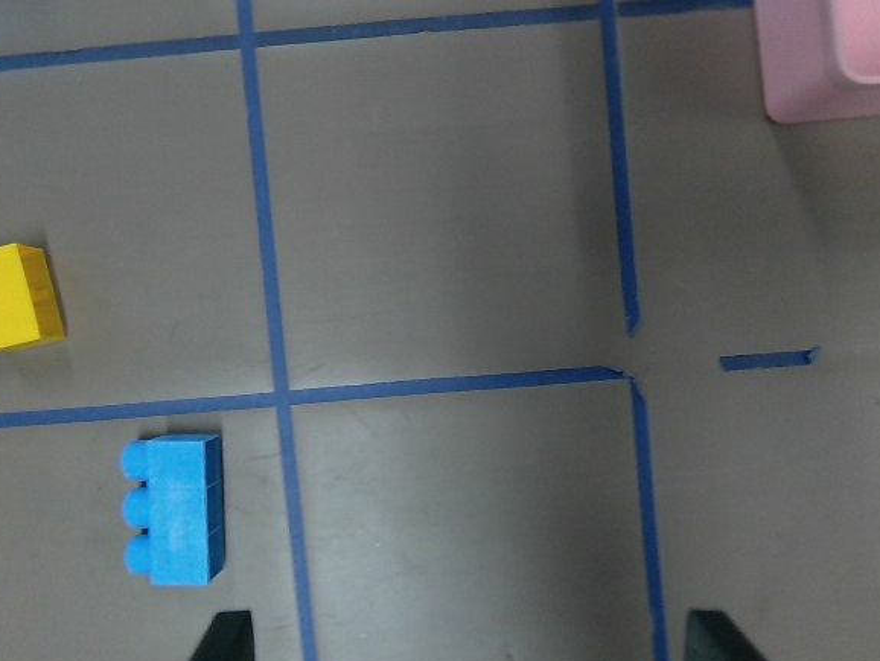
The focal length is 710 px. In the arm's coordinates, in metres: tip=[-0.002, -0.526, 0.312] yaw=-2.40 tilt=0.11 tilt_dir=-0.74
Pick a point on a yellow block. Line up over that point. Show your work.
Yellow block: pixel (5, 281)
Going straight down, the gripper lands at: (447, 452)
Error right in the image: about -0.280 m
Error up in the image: about 0.118 m
Image right, in the arm's axes = (cos(yaw), sin(yaw)) = (cos(-2.40), sin(-2.40)) = (-0.737, -0.675)
Image up, in the arm's axes = (-sin(yaw), cos(yaw)) = (0.675, -0.737)
Move = error right * image right + error up * image up = -0.280 * (-0.737, -0.675) + 0.118 * (0.675, -0.737) = (0.286, 0.102) m
Goal = tip + move = (-0.002, -0.526) + (0.286, 0.102) = (0.284, -0.424) m
Length of the move = sqrt(0.286^2 + 0.102^2) = 0.304 m
Lined up already (within 0.02 m)? 0.304 >= 0.02, so no
